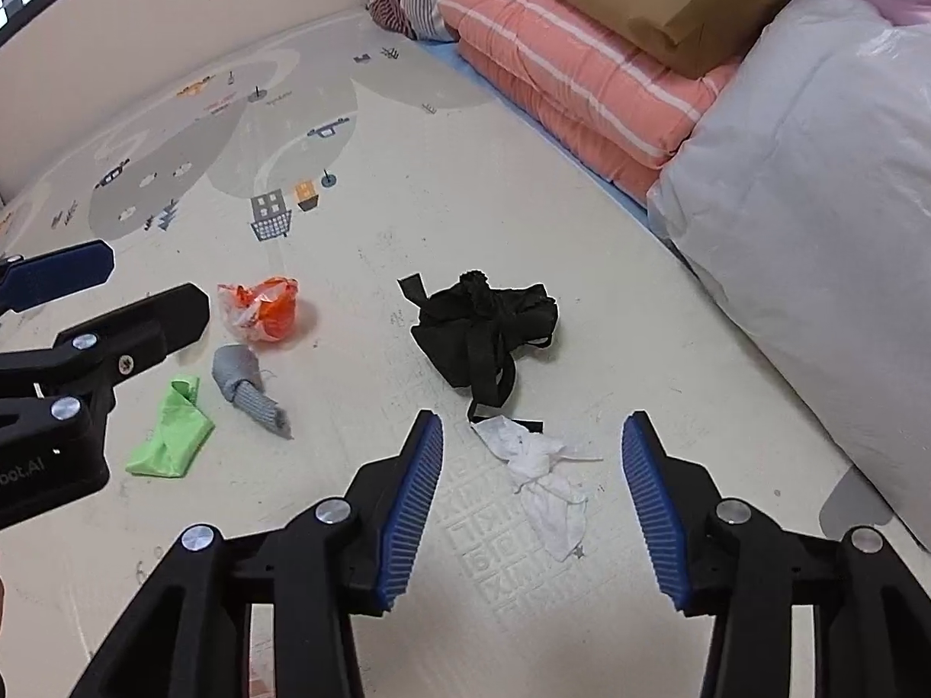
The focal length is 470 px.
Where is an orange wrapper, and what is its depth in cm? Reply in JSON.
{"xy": [262, 308], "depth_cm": 38.9}
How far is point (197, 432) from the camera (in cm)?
35.7
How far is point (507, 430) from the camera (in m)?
0.364
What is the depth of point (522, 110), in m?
0.699
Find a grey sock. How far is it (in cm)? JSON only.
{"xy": [247, 389], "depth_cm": 36.7}
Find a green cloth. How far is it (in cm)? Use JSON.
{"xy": [172, 437], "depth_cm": 34.3}
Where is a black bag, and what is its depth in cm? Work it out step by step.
Pixel: (485, 324)
Endpoints: (429, 361), (540, 284)
Size in pixels = √((540 - 429)² + (361 - 284)²) = 135 px
True size ≈ 11.9 cm
Depth = focal length · true size / size in pixels = 470 · 11.9 / 135 = 41.4 cm
